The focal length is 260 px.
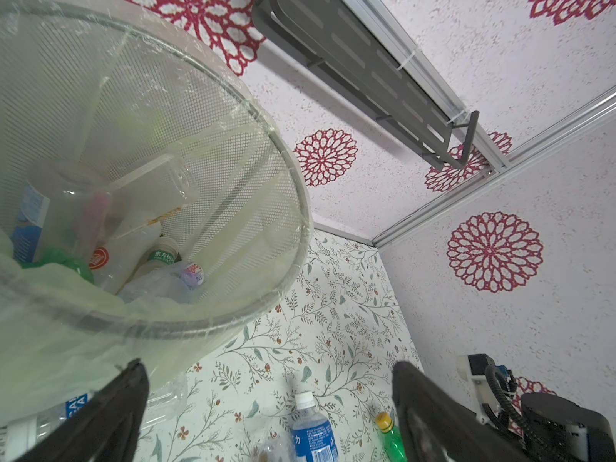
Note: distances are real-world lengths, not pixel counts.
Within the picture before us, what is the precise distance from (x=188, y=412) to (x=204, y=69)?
401 mm

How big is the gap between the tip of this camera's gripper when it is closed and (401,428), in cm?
4.7

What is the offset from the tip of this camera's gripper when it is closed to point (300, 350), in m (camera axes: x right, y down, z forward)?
(-0.006, 0.168, 0.412)

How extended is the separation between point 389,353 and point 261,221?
1.812 ft

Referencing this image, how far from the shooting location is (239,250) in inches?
12.20

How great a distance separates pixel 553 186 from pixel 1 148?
3.173 ft

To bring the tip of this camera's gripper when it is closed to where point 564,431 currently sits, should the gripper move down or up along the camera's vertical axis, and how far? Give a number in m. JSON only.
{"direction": "down", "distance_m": 0.148}

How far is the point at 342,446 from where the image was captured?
469 mm

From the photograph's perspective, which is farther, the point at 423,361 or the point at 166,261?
the point at 423,361

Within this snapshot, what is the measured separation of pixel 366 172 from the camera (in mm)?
680

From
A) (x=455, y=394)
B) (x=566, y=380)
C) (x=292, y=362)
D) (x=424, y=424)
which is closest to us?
(x=424, y=424)

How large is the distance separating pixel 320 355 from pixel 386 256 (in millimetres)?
508

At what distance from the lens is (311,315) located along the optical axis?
567 mm

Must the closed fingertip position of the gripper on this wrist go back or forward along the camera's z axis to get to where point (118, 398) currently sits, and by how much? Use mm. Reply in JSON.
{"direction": "back", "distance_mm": 25}

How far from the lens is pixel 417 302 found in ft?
2.810

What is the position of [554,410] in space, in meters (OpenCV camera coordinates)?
(0.284, 0.195, 0.340)

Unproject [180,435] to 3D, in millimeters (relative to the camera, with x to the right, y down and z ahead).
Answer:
(-165, 249, 319)

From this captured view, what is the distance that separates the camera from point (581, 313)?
630 mm

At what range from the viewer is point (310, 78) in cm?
45.4

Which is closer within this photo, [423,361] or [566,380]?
[566,380]

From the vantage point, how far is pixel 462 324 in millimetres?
770

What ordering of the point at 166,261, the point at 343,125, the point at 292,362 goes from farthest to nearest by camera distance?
the point at 343,125
the point at 292,362
the point at 166,261

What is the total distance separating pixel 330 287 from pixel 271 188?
0.418 meters

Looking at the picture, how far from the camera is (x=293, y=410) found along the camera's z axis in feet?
1.440

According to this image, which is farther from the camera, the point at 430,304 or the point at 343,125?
the point at 430,304

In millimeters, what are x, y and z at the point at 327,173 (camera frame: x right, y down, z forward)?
(44, -135, 653)

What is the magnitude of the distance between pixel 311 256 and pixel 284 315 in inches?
7.30
